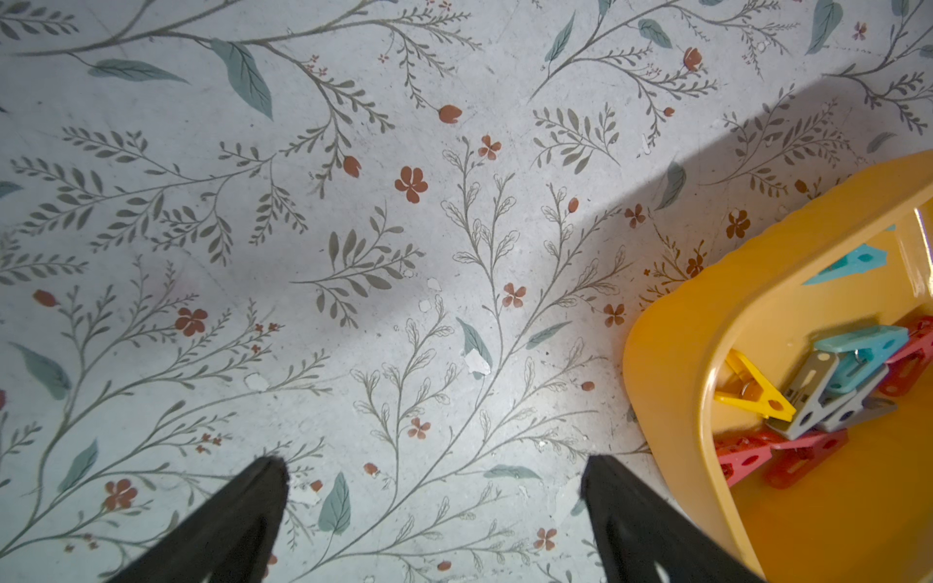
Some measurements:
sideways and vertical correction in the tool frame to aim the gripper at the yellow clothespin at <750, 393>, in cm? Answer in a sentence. Move the gripper 17.5 cm right and 4.8 cm down.
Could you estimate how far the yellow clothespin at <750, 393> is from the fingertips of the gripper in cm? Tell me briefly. Looks like 19.9 cm.
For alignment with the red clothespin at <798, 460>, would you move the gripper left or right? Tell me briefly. Right for the red clothespin at <798, 460>.
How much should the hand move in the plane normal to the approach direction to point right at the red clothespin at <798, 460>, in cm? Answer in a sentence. The sideways and vertical offset from the gripper's axis to the red clothespin at <798, 460> is 21.5 cm right and 9.0 cm down.
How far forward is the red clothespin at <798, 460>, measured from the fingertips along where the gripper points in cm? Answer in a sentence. It's 7.2 cm.
